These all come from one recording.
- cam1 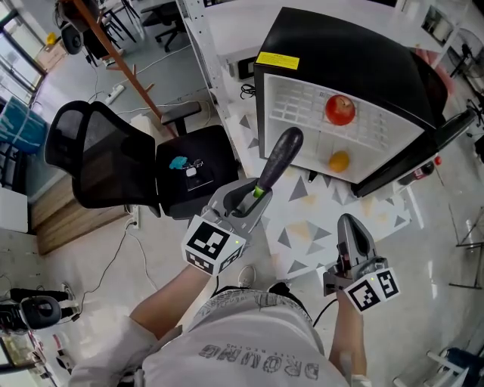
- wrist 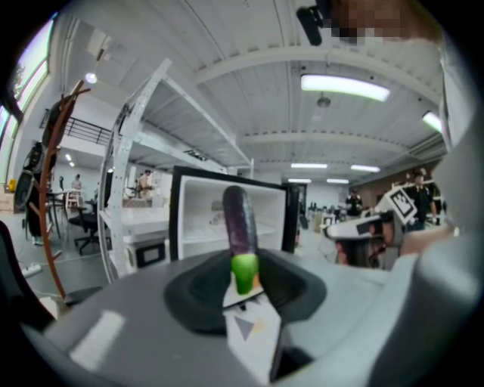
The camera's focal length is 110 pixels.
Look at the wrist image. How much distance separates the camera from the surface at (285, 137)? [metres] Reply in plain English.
Close to 2.58 metres.
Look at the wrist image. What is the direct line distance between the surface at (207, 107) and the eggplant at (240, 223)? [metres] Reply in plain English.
Approximately 2.14 metres.
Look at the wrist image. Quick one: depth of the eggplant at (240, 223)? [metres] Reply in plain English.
About 0.11 metres.
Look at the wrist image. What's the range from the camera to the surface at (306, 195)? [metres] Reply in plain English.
Roughly 5.09 metres from the viewpoint.
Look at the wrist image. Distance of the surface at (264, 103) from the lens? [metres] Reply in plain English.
That's 1.71 metres.
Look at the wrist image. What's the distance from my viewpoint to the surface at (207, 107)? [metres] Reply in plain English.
Roughly 1.57 metres from the viewpoint.
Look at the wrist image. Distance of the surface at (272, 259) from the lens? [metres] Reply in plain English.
Estimated at 0.08 metres.
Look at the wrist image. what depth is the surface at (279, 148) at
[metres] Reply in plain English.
The depth is 3.39 metres.
